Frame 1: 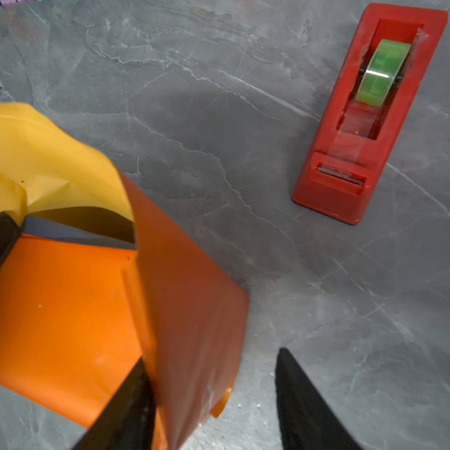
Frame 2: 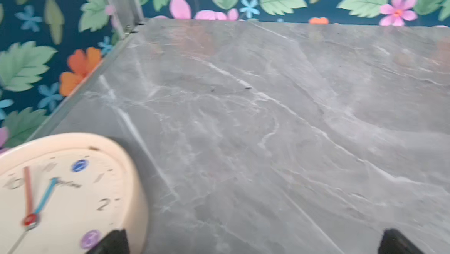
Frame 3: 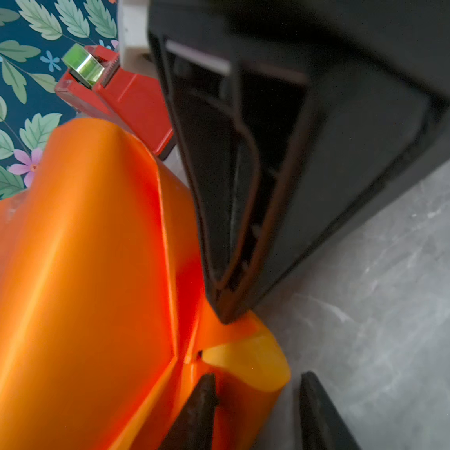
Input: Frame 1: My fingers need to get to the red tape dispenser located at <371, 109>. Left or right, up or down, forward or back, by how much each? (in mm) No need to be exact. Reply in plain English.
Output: It's 122 mm to the right, 72 mm up and 146 mm forward.
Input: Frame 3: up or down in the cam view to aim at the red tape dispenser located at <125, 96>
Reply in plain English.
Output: Up.
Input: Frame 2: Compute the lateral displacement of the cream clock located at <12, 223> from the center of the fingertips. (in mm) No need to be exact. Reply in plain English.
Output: Should be 162 mm to the left.
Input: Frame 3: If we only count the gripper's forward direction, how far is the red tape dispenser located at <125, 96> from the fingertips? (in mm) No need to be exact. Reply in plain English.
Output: 164 mm forward.
